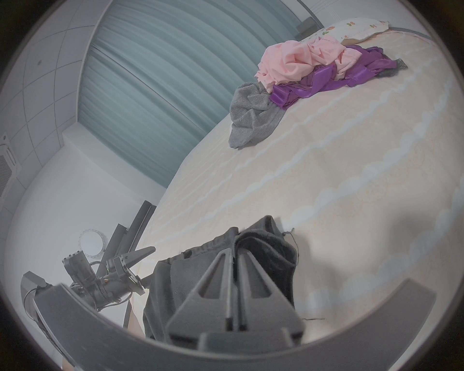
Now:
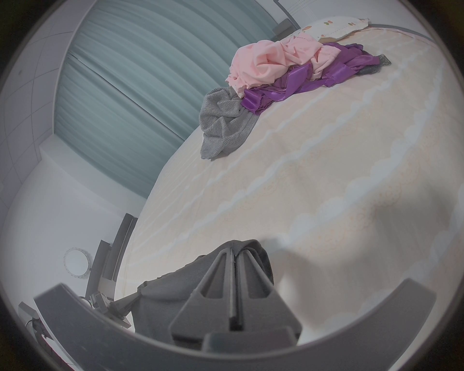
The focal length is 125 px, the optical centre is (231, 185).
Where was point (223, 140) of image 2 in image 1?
[253, 131]
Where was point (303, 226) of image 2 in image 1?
[326, 199]
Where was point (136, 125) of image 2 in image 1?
[160, 116]
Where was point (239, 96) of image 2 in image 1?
[268, 91]
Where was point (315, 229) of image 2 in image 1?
[337, 201]
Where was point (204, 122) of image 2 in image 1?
[234, 113]
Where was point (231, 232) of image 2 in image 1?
[260, 208]
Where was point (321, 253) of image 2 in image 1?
[342, 220]
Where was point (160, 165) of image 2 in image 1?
[181, 156]
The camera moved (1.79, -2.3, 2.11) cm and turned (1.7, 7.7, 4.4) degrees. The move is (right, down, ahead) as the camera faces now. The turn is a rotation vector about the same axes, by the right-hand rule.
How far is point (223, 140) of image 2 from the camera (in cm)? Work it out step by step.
Match in image 1: (253, 131)
Lens distortion: small
With the camera's turn undone = (253, 131) rotated by (-1.7, -7.7, -4.4) degrees = (232, 135)
Parallax in x = 232 - 223 = 9 px, too small to triangulate
Estimated depth ~ 23.3 cm
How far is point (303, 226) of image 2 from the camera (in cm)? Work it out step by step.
Match in image 1: (326, 199)
Lens distortion: too large to triangulate
Estimated depth ~ 8.9 cm
